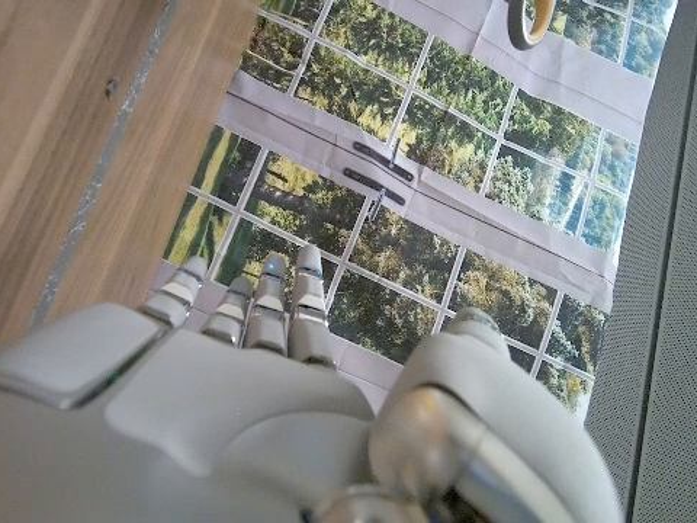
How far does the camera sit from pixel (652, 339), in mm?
1266 mm

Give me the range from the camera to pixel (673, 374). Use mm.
1181 mm

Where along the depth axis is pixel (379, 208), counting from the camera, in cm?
59.5 cm

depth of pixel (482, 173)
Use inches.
25.6 in

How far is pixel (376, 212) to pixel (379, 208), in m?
0.009 m

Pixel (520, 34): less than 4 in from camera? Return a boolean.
false

